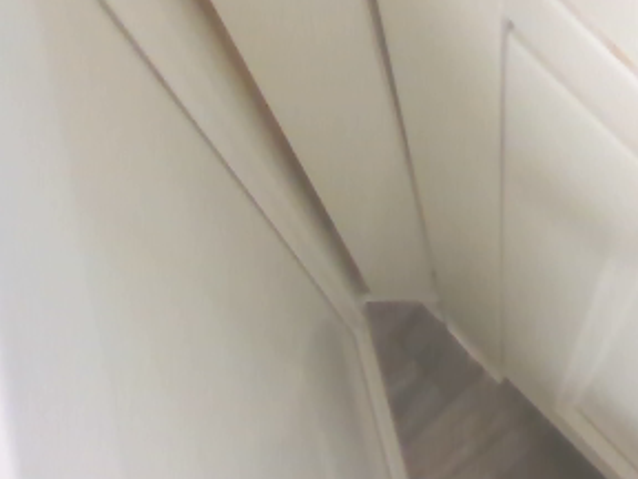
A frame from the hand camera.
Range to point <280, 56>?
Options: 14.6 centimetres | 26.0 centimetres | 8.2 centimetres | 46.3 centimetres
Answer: 46.3 centimetres
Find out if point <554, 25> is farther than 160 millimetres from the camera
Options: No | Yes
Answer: Yes
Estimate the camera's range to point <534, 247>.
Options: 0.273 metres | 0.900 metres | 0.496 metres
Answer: 0.496 metres
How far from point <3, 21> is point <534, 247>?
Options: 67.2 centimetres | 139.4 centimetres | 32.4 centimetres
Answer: 32.4 centimetres
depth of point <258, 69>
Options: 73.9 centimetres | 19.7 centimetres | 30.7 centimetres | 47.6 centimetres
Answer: 47.6 centimetres
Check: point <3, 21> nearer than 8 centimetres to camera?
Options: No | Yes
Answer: No
